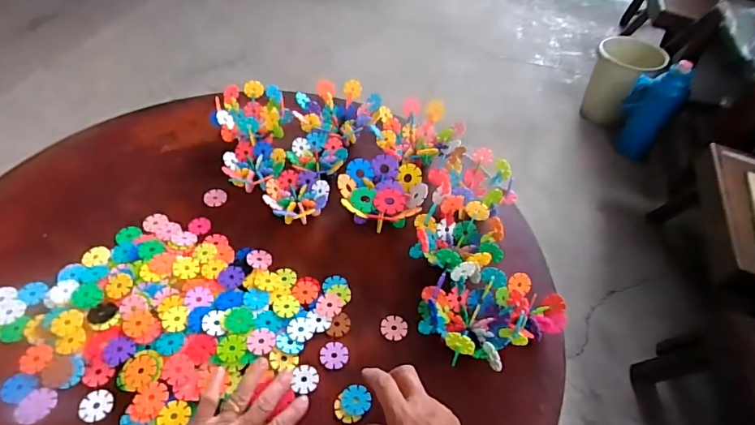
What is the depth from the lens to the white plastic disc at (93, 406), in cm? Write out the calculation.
Edge pixels: (78, 406), (113, 406)
Real size across the view ≈ 3.6 cm
Size in pixels = 113 - 78 = 35 px
Focal length ≈ 460 px
Depth = focal length * real size / size in pixels = 460 * 3.6 / 35 = 47.3 cm
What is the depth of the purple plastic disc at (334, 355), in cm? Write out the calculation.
Edge pixels: (319, 356), (349, 356)
Real size across the view ≈ 3.4 cm
Size in pixels = 349 - 319 = 30 px
Depth = focal length * real size / size in pixels = 460 * 3.4 / 30 = 52.1 cm
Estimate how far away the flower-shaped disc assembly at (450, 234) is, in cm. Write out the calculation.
Edge pixels: (409, 251), (503, 251)
Real size across the view ≈ 12.5 cm
Size in pixels = 503 - 409 = 94 px
Depth = focal length * real size / size in pixels = 460 * 12.5 / 94 = 61.2 cm
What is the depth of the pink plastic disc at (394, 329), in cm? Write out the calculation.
Edge pixels: (379, 328), (408, 328)
Real size across the view ≈ 3.5 cm
Size in pixels = 408 - 379 = 29 px
Depth = focal length * real size / size in pixels = 460 * 3.5 / 29 = 55.5 cm
